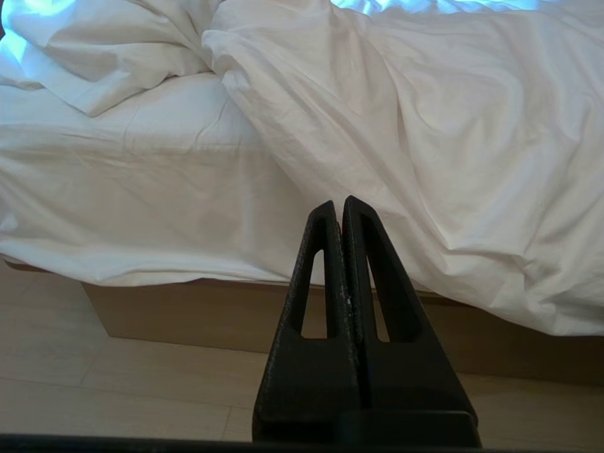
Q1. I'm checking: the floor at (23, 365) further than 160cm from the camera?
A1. no

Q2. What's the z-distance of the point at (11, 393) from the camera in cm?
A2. 86.4cm

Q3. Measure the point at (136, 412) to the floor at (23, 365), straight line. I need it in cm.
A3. 31.1cm

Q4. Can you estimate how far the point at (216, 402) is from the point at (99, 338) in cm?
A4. 33.6cm

